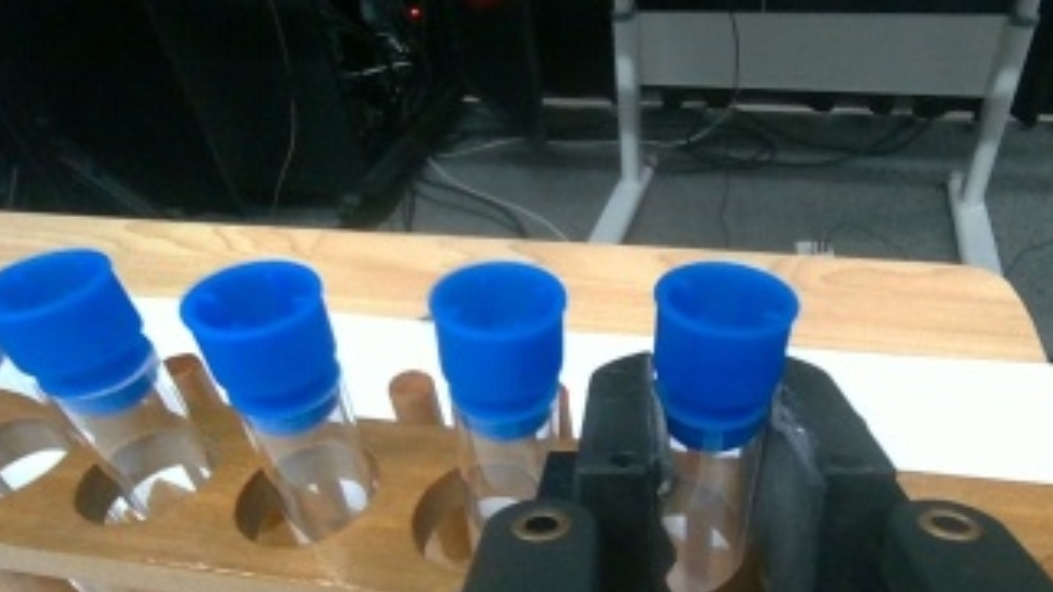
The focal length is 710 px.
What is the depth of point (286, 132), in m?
1.372
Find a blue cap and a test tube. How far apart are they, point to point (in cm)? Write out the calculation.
Blue cap: at (498, 305), depth ≈ 8.8 cm
Test tube: at (256, 322), depth ≈ 9.0 cm
Offset in the image plane ≈ 3.1 cm
Depth offset = 9.0 − 8.8 = 0.2 cm
Distance = √(offset in the image plane² + depth offset²) = √(3.1² + 0.2²) = 3.1 cm
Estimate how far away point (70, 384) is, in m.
0.096
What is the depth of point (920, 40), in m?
1.382
